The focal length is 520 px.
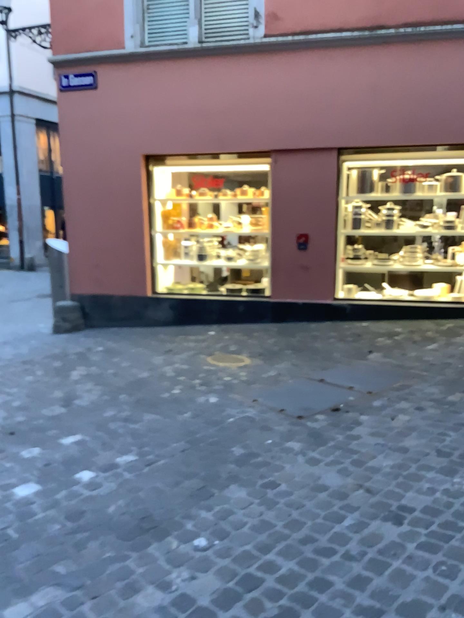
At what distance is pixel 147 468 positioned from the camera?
2775mm

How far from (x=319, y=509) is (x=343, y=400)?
1.50 m

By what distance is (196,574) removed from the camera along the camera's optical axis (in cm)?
187

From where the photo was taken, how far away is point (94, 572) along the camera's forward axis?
1.93 meters

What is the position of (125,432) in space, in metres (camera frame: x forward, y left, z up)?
(3.32, 0.68, -0.84)

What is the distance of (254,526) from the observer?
7.03ft

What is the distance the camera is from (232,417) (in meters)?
3.46

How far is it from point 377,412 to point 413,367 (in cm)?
119

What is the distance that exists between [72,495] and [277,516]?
104 cm

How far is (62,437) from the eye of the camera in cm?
331

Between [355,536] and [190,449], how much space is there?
1.22 meters

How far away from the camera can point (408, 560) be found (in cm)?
185

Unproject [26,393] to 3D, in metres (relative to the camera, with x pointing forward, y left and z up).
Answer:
(4.28, 1.70, -0.76)

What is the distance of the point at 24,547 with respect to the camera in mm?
2115

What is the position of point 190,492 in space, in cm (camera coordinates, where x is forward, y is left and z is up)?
(247, 19, -91)

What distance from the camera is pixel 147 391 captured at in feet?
13.6
